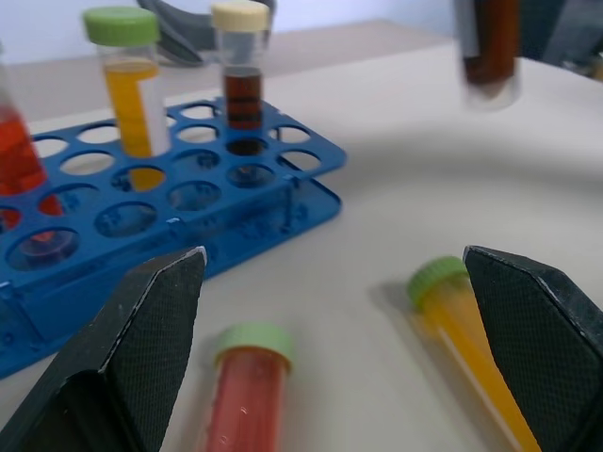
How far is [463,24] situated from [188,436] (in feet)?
0.698

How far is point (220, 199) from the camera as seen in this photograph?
0.191m

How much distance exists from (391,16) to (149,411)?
0.908 m

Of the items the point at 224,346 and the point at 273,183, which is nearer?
the point at 224,346

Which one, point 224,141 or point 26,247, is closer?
point 26,247

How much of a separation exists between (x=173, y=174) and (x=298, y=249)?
0.083 metres

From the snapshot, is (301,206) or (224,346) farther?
(301,206)

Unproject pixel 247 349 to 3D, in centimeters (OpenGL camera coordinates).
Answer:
(-2.1, -4.7, -14.7)

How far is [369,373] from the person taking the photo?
0.165m

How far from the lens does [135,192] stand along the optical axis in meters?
0.190

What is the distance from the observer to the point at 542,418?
2.75 inches

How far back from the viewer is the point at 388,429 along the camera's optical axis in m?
0.146

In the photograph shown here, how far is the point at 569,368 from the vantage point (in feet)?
0.205

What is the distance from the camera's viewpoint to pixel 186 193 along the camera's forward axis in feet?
0.655

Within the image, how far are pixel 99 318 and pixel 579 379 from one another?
0.081 metres

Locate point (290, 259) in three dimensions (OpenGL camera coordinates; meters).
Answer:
(-0.007, -0.017, -0.218)

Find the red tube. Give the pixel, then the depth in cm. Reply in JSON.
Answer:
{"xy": [243, 395], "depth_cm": 13.6}

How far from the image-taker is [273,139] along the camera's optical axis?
0.804 feet
